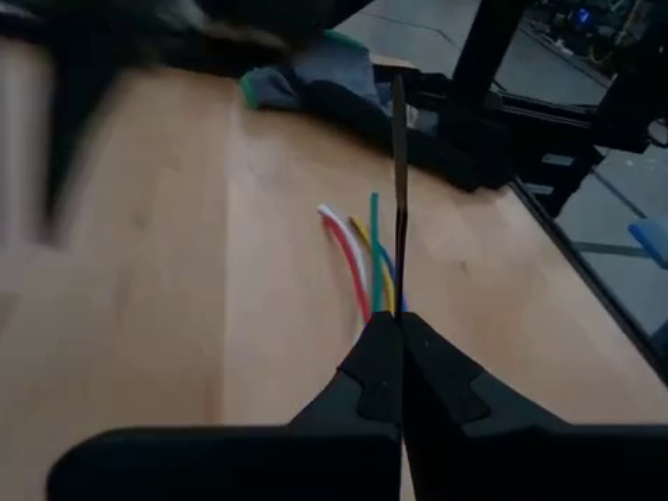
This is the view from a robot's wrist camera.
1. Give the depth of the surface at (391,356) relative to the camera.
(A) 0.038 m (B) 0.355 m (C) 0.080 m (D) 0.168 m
C
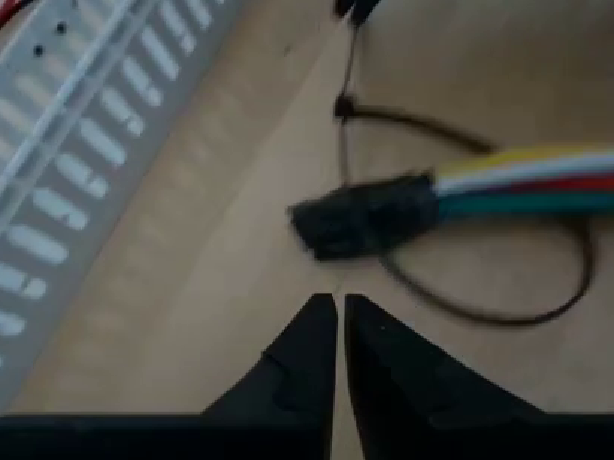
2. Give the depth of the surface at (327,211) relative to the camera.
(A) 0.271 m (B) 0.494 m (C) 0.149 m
C
